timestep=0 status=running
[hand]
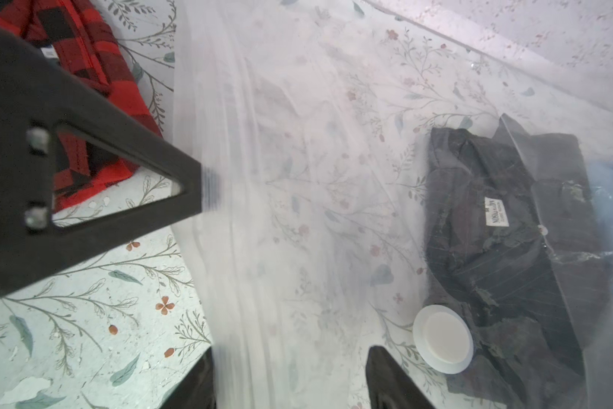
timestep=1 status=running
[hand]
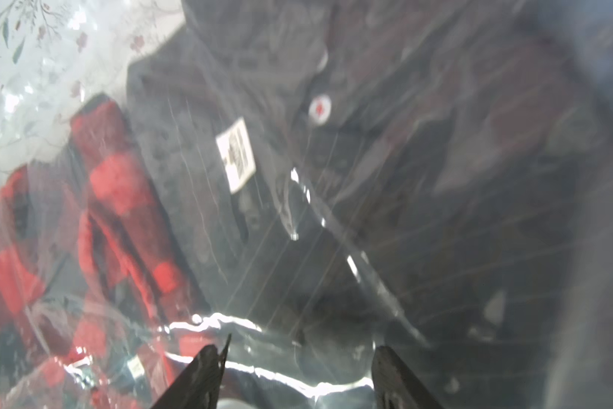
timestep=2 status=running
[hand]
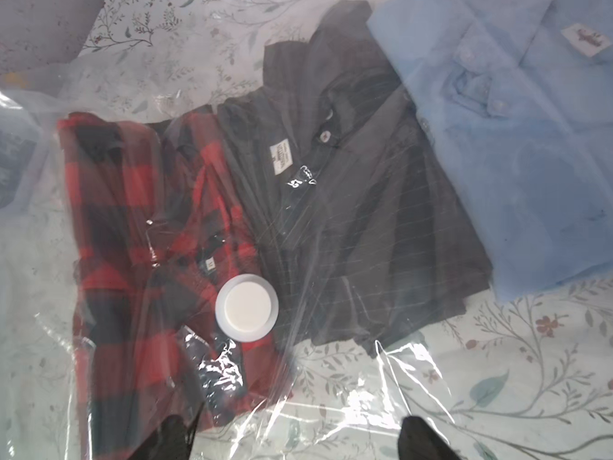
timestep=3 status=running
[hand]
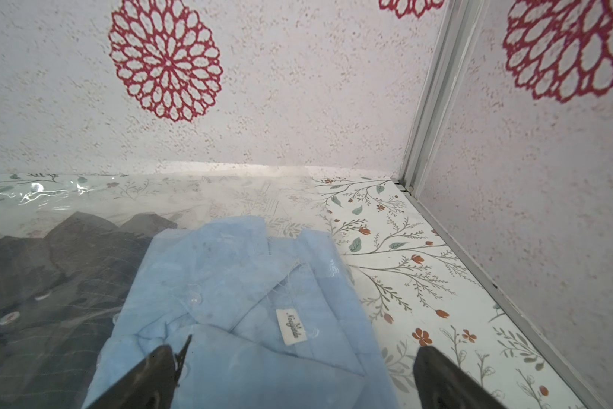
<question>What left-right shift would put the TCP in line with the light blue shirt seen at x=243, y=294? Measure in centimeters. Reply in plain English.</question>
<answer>For the fingers to line up with the light blue shirt seen at x=243, y=294, the hand should shift 4.8cm left.</answer>
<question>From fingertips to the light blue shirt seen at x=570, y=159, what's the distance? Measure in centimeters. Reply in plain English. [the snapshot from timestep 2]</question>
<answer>Measured from the fingertips, the light blue shirt seen at x=570, y=159 is 28.5cm away.</answer>
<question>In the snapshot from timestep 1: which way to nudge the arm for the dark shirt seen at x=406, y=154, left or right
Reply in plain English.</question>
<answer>The side of the gripper that the dark shirt seen at x=406, y=154 is on is the right.</answer>
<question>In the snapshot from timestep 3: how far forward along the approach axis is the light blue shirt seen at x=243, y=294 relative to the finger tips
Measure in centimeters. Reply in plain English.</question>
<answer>Ignoring sideways offset, the light blue shirt seen at x=243, y=294 is ahead of the fingertips along the gripper's axis by 10.8cm.</answer>
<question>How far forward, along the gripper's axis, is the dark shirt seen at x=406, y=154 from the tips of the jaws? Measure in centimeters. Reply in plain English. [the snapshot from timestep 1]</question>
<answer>The approach-axis offset between the TCP and the dark shirt seen at x=406, y=154 is 6.3cm.</answer>
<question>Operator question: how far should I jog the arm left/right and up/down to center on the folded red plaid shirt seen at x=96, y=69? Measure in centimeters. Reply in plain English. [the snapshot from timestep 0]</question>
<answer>For the TCP to aim directly at the folded red plaid shirt seen at x=96, y=69, the required in-plane correction is 19.7cm left and 10.1cm up.</answer>
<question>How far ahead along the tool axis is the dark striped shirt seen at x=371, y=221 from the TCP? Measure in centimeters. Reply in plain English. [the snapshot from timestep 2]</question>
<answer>Projected onto the approach axis, the distance from the fingertips to the dark striped shirt seen at x=371, y=221 comes to 19.6cm.</answer>
